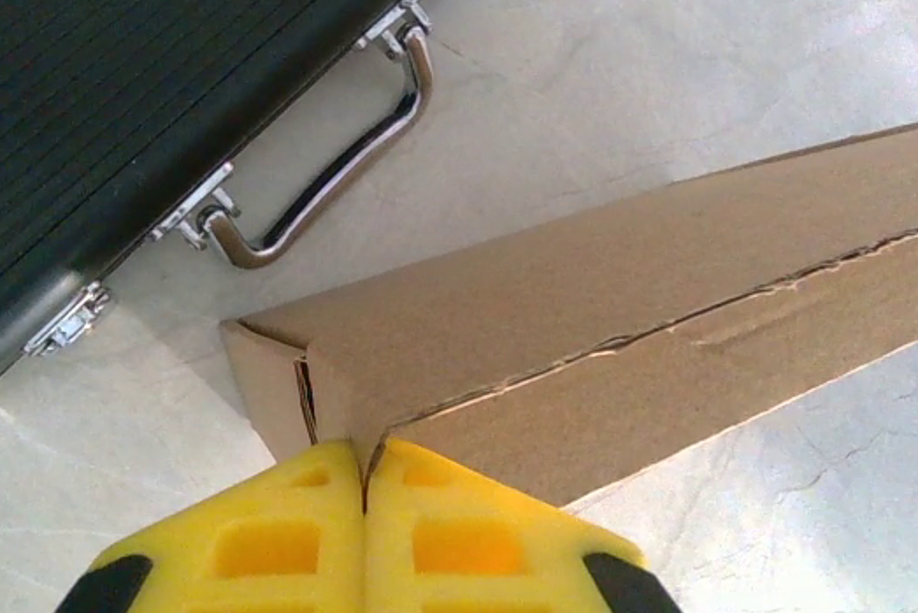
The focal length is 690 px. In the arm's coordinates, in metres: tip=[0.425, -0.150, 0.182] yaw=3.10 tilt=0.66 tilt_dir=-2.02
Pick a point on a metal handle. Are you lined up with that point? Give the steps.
Metal handle: at (243, 253)
Spot straight below the gripper: (238, 388)
Gap right in the image ≈ 0.001 m
Gap up in the image ≈ 0.044 m
Image right, in the arm's axes = (cos(yaw), sin(yaw)) = (cos(3.10), sin(3.10)) = (-0.999, 0.042)
Image up, in the arm's axes = (-sin(yaw), cos(yaw)) = (-0.042, -0.999)
Move = gap right × image right + gap up × image up = 0.001 × (-0.999, 0.042) + 0.044 × (-0.042, -0.999) = (-0.003, -0.044) m
Target = tip + move = (0.425, -0.150) + (-0.003, -0.044) = (0.422, -0.194) m
Distance to move = √((-0.003)² + (-0.044)²) = 0.044 m
Lined up (within 0.02 m)? 0.044 ≥ 0.02, so no
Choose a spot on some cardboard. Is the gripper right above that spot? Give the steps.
Cardboard: at (564, 352)
Spot straight below the gripper: (238, 388)
Gap right in the image ≈ 0.037 m
Gap up in the image ≈ 0.017 m
Image right, in the arm's axes = (cos(yaw), sin(yaw)) = (cos(3.10), sin(3.10)) = (-0.999, 0.042)
Image up, in the arm's axes = (-sin(yaw), cos(yaw)) = (-0.042, -0.999)
Move = gap right × image right + gap up × image up = 0.037 × (-0.999, 0.042) + 0.017 × (-0.042, -0.999) = (-0.038, -0.015) m
Target = tip + move = (0.425, -0.150) + (-0.038, -0.015) = (0.387, -0.165) m
Distance to move = √((-0.038)² + (-0.015)²) = 0.041 m
Lined up (within 0.02 m)? 0.041 ≥ 0.02, so no
